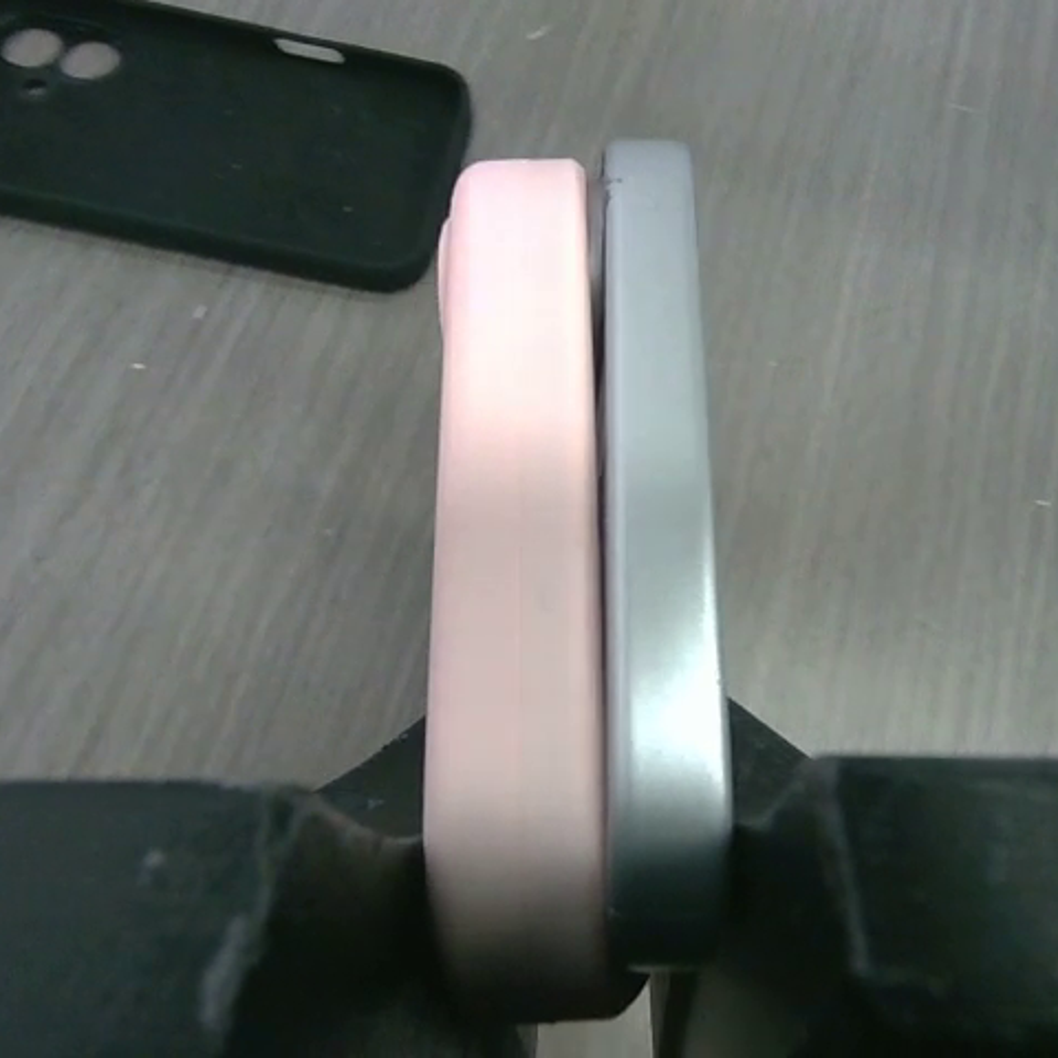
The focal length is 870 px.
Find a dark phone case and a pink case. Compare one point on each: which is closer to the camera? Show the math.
Dark phone case: at (230, 148), depth ≈ 24.8 cm
Pink case: at (514, 750), depth ≈ 5.7 cm
Comparison: 5.7 < 24.8
Closer to the camera: pink case
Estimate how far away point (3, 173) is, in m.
0.238
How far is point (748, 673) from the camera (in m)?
0.214
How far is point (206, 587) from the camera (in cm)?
20.9
